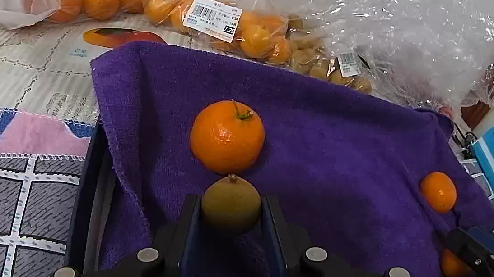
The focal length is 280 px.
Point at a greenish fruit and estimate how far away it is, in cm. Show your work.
Position in the image: (231, 210)
Edges: (202, 196), (260, 207)
Size in pixels = √((260 - 202)² + (207 - 196)²) = 59 px
True size ≈ 2.4 cm
Distance from the camera = focal length × true size / size in pixels = 280 × 2.4 / 59 = 11.4 cm
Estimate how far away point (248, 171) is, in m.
0.172
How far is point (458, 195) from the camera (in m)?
0.206
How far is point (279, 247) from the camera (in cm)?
8.0
